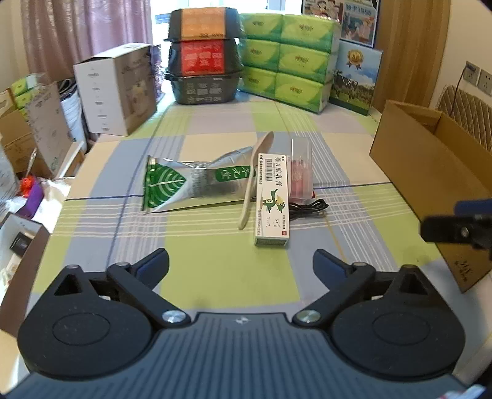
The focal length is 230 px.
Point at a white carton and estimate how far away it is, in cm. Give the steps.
Location: (272, 187)
Opposite edges: (256, 199), (287, 199)
Size in the image = 287 - 256 = 31 px
Physical size ≈ 3.8 cm
Distance = focal length · physical size / size in the image = 230 · 3.8 / 31 = 28.2 cm
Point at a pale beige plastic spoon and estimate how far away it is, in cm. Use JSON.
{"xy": [263, 143], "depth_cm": 32.0}
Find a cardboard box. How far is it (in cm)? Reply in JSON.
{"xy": [117, 85], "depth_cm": 35.8}
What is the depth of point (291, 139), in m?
0.446
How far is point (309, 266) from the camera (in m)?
0.247
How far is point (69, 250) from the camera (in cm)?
24.0
